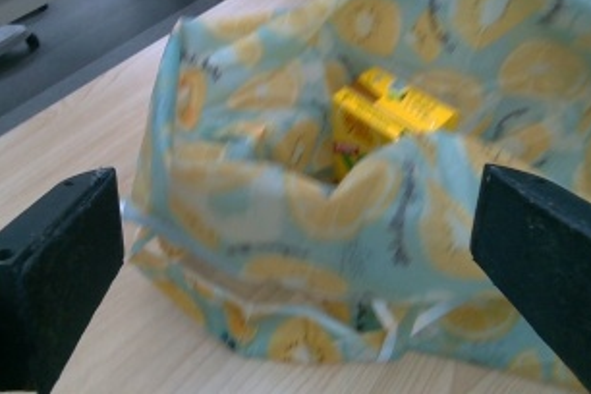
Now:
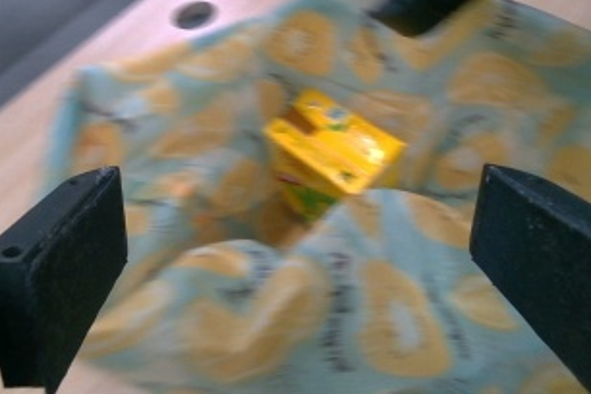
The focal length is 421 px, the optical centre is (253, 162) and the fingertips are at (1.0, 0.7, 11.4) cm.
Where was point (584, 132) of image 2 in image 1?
out of view
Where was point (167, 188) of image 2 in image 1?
[242, 129]
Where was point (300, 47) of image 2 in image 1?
[367, 27]
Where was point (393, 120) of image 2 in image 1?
[447, 98]
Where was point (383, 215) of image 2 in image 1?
[440, 151]
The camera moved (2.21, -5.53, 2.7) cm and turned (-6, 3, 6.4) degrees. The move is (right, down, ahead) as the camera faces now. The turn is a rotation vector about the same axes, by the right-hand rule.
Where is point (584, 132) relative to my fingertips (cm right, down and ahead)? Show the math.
Match in image 1: out of view, so can't triangulate
Depth ≈ 19.0 cm
Right of the camera ≈ 15.1 cm
Down from the camera ≈ -1.4 cm
Offset = (right, down, depth) - fingertips = (15.1, -1.4, 19.0) - (1.0, 0.7, 11.4) = (14.1, -2.1, 7.6) cm
Would closing now pinch that exact spot? no
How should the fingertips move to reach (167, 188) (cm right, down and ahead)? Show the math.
Match in image 1: (242, 129)
Lens distortion: small
With the camera's turn undone = (242, 129) rotated by (6, -3, -6.4) degrees = (213, 87)
Disparity in y = 87 - 188 = -101 px
Pixels from centre = 87 - 162 = -75 px
Depth = (focal length · move down - pixels from centre · move ahead) / disparity = (421 · (-5.53) - (-75) · 2.7) / (-101) = (-2328.13 - (-202.5)) / (-101) = -2125.63 / (-101) = 21.0 cm
Right of the camera = (x - centre x) · depth / focal length = (167 - 253) · 21.0 / 421 = -4.3 cm
Down from the camera = (y - centre y) · depth / focal length = (188 - 162) · 21.0 / 421 = 1.3 cm
Offset = (right, down, depth) - fingertips = (-4.3, 1.3, 21.0) - (1.0, 0.7, 11.4) = (-5.3, 0.6, 9.6) cm
Would closing now pinch that exact spot? no
